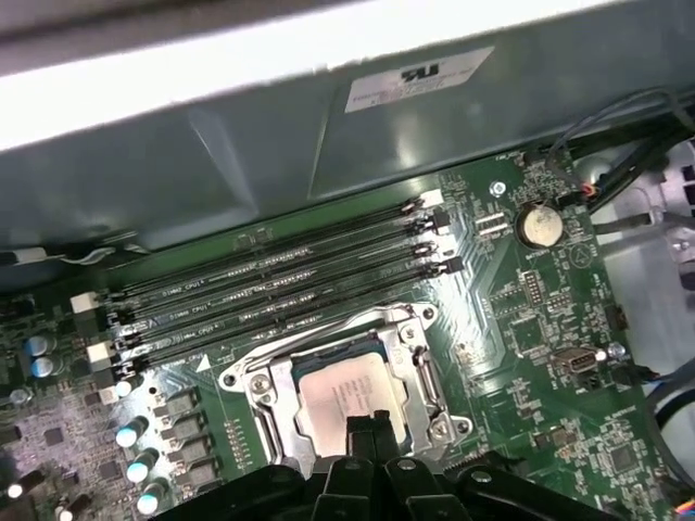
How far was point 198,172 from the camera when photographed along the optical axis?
0.110 meters

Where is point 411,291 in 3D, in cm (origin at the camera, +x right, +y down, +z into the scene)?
(3.0, 1.2, 20.0)

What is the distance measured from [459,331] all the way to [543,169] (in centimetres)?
9.1

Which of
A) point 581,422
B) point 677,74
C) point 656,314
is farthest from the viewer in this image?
point 656,314

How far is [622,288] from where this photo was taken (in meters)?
0.232

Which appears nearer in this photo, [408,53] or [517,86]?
[408,53]

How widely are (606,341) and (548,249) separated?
0.055 m

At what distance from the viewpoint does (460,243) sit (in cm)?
20.6

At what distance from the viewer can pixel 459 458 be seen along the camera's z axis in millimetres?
200

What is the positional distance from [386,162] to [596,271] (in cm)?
13.0

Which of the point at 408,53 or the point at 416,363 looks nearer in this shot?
the point at 408,53

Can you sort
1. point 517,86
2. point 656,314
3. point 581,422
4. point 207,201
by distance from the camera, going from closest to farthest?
1. point 517,86
2. point 207,201
3. point 581,422
4. point 656,314

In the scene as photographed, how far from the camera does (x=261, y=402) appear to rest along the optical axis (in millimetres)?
188

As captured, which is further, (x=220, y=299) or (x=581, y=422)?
(x=581, y=422)

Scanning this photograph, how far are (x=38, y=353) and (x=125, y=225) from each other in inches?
2.88

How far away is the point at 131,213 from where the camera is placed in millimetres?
132

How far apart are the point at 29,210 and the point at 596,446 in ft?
0.821

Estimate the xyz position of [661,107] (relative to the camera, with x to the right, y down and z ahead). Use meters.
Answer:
(0.169, -0.084, 0.227)

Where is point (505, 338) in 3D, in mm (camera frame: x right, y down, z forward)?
(77, 35, 207)

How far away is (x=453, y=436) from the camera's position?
7.70 inches

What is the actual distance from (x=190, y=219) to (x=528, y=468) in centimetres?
18.1

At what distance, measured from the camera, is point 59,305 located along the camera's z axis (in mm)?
181

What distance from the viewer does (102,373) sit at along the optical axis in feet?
0.541
